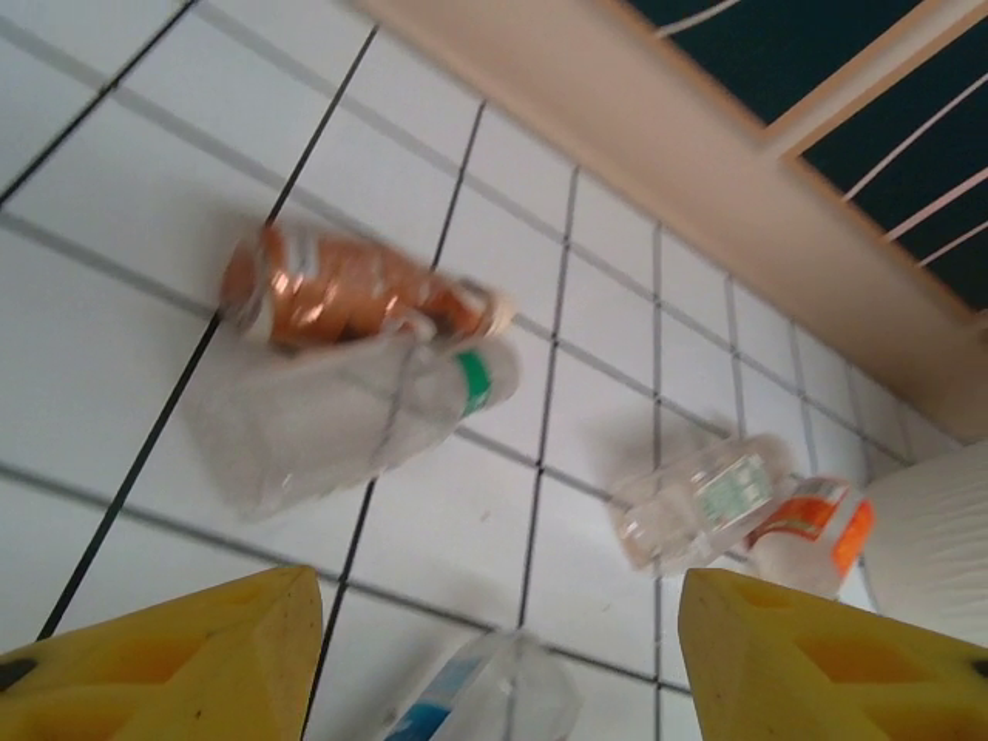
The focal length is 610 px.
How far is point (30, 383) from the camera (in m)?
0.242
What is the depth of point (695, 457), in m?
0.387
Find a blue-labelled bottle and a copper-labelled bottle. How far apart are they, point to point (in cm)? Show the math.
Blue-labelled bottle: at (482, 698), depth ≈ 26.5 cm
Copper-labelled bottle: at (348, 294), depth ≈ 27.8 cm
Gap in the image plane ≈ 18.8 cm
Depth gap = 27.8 - 26.5 = 1.3 cm
Straight-line distance = √(gap in the image plane² + depth gap²) = √(18.8² + 1.3²) = 18.8 cm
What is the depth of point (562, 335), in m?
0.436
